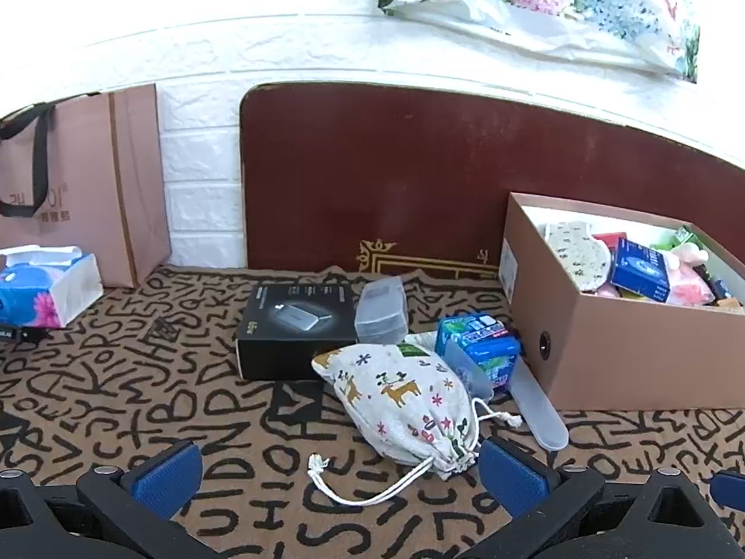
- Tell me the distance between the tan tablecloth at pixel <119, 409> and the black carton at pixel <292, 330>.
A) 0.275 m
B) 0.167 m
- B)
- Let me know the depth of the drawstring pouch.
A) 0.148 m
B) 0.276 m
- B)
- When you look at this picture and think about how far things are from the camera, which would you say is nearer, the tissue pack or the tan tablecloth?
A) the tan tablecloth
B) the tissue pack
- A)
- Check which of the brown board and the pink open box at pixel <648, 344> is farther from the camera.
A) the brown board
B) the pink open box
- A)
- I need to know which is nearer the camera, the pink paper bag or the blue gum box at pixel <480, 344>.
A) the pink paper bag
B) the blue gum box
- B)
